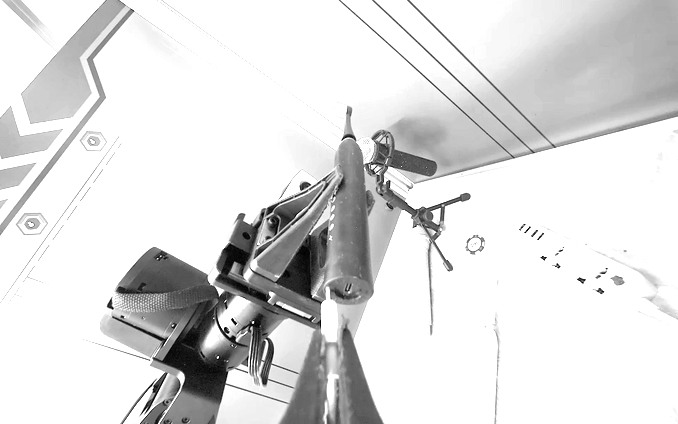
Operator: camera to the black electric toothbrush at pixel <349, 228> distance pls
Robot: About 128mm.
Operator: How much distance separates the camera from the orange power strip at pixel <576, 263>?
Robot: That's 306mm.
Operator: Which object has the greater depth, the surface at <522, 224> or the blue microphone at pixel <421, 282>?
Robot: The blue microphone at pixel <421, 282>, I'd say.
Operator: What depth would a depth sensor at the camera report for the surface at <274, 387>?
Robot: Approximately 644mm.
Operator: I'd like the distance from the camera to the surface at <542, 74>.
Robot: The depth is 356mm.
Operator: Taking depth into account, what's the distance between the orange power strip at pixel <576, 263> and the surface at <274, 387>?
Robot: Just about 698mm.
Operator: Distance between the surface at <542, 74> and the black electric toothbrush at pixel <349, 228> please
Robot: Around 430mm.
